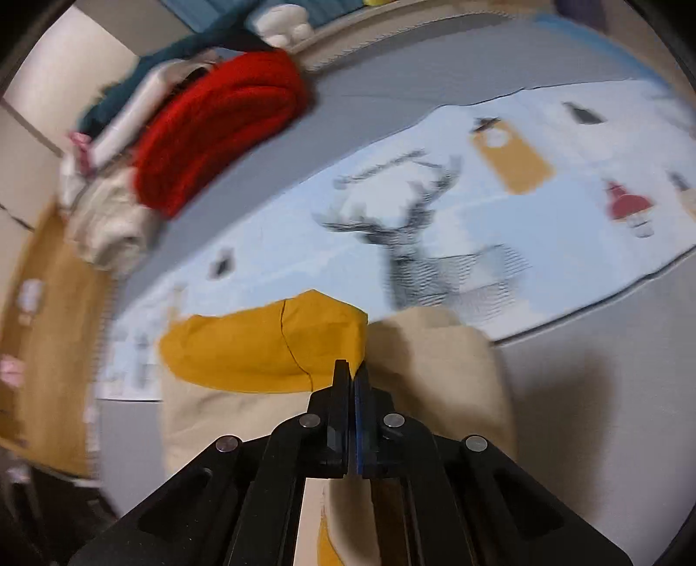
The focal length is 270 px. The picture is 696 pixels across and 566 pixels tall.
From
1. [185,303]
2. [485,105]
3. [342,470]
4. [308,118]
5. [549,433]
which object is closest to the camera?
[342,470]

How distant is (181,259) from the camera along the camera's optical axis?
46.3cm

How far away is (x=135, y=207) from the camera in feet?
2.004

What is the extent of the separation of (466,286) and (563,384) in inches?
3.78

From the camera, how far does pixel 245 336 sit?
137 millimetres

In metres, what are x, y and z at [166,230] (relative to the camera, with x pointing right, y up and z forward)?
(-0.524, 0.184, 0.623)

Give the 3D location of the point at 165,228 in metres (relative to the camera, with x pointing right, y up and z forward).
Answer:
(-0.542, 0.196, 0.639)

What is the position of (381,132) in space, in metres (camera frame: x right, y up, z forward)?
(0.042, 0.210, 0.300)

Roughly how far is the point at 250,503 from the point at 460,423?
0.114 metres

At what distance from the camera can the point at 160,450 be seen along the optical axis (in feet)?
0.896

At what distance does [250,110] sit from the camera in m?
0.470

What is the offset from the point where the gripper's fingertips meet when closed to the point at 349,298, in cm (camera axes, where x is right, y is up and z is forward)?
(-0.1, 3.4, 8.3)

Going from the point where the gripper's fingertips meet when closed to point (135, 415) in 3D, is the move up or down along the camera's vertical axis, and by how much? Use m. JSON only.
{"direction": "down", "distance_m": 0.201}

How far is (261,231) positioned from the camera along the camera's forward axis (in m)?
0.321

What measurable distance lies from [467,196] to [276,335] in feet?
0.611

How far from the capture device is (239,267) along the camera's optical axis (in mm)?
312

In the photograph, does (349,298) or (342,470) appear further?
(349,298)

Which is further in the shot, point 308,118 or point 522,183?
point 308,118

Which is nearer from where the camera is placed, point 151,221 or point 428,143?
point 428,143

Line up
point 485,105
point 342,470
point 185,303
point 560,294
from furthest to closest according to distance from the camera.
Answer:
point 185,303 → point 485,105 → point 560,294 → point 342,470

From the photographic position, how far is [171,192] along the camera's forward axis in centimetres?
59.6

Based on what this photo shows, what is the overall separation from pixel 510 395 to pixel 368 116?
1.277 feet

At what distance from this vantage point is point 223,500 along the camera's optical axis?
0.044m

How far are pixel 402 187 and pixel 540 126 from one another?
0.175 m

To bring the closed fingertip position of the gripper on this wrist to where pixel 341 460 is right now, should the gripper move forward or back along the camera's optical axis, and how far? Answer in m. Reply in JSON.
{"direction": "back", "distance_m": 0.065}

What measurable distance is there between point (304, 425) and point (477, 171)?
239mm

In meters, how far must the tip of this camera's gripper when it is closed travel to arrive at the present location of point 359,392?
0.036
